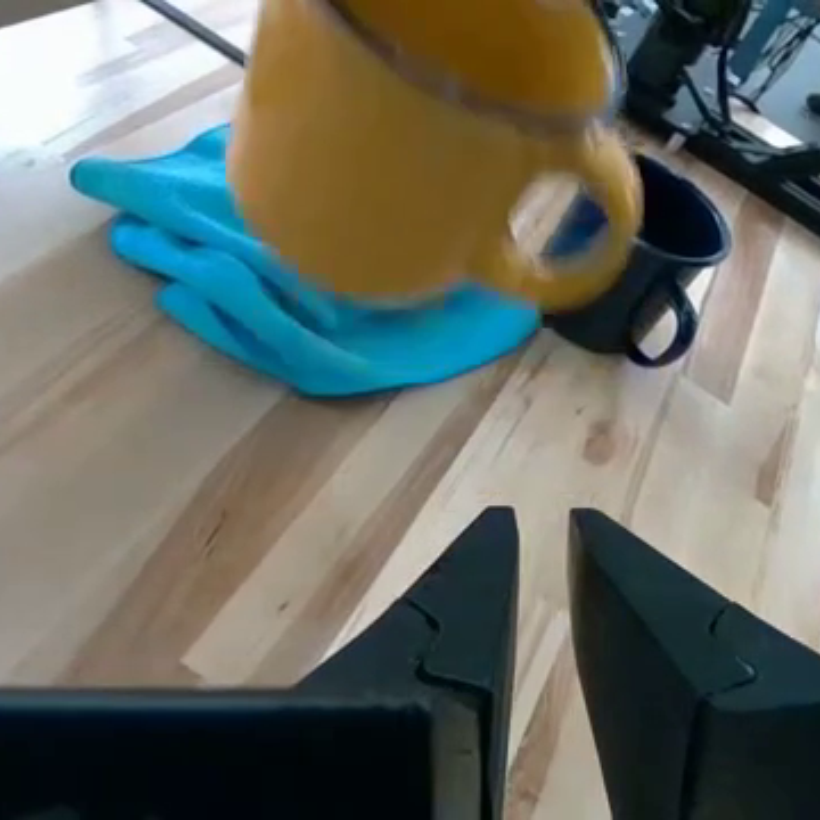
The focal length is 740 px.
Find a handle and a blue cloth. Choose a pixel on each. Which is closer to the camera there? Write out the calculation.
Handle: at (595, 167), depth ~ 20.5 cm
Blue cloth: at (340, 349), depth ~ 37.2 cm
Depths: 20.5 < 37.2
Answer: handle
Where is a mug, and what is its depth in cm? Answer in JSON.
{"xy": [386, 162], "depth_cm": 19.2}
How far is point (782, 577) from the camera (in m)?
0.417
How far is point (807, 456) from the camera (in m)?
0.491
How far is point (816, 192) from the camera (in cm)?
71.2
